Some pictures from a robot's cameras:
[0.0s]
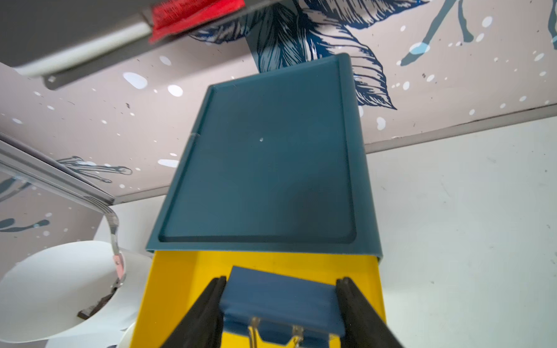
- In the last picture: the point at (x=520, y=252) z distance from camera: 281 mm
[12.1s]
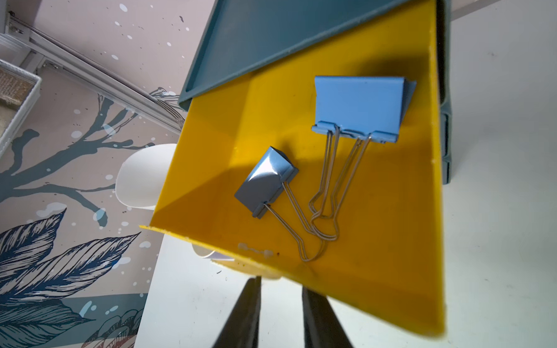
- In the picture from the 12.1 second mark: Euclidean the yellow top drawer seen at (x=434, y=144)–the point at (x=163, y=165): 447 mm
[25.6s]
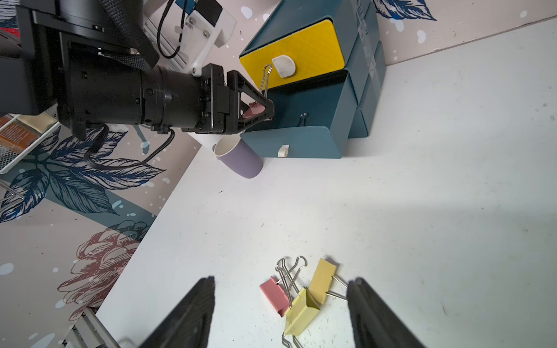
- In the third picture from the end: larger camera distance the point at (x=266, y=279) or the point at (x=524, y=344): the point at (x=524, y=344)
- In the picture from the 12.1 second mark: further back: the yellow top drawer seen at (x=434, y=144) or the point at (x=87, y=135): the point at (x=87, y=135)
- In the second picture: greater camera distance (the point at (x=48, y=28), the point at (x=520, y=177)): the point at (x=48, y=28)
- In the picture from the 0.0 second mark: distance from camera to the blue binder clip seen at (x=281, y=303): 81 mm
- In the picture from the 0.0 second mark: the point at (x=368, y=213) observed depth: 141 mm
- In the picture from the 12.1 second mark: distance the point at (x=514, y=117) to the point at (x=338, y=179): 229 mm
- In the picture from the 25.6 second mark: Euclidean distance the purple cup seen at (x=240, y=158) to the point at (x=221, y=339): 310 mm
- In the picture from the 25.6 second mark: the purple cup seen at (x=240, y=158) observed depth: 481 mm
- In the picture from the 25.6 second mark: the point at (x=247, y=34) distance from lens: 633 mm
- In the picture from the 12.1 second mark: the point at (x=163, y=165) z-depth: 422 mm
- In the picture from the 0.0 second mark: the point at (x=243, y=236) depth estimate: 160 mm
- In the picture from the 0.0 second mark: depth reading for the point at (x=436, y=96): 383 mm
